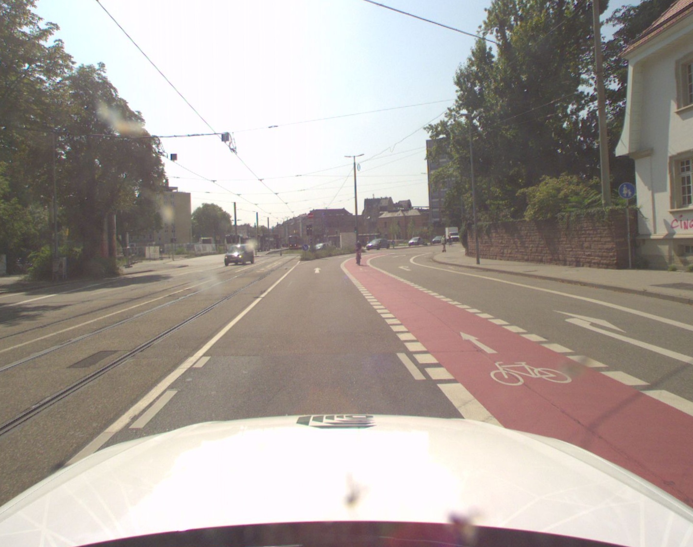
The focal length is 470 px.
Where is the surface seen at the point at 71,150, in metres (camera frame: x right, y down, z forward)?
(-16.89, -7.42, 27.50)

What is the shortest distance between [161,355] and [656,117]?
718 inches

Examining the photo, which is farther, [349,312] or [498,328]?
[349,312]

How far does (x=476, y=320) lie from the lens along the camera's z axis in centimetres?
880

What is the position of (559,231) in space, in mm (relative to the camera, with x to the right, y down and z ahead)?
(9926, -1982, 22286)

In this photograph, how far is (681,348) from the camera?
6.42 m

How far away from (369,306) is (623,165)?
22.6 m

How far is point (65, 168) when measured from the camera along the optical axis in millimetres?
25767

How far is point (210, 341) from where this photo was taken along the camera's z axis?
7.41 metres

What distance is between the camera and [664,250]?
1683 cm

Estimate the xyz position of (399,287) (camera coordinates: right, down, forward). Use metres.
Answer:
(1.72, 0.43, 15.63)

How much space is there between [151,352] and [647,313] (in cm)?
892

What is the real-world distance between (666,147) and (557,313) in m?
11.1

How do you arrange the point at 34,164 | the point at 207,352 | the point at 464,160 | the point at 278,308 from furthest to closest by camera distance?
1. the point at 464,160
2. the point at 34,164
3. the point at 278,308
4. the point at 207,352

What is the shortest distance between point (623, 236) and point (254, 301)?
1417 cm

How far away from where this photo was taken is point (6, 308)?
13.2 meters

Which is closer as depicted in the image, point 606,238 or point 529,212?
point 606,238

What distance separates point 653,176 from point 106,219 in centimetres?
3027

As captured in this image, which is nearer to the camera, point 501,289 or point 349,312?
point 349,312

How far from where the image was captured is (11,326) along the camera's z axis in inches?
377

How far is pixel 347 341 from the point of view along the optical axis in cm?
734

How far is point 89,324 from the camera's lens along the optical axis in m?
9.70

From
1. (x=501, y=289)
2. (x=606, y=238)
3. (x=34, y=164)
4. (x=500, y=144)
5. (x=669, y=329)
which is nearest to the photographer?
(x=669, y=329)
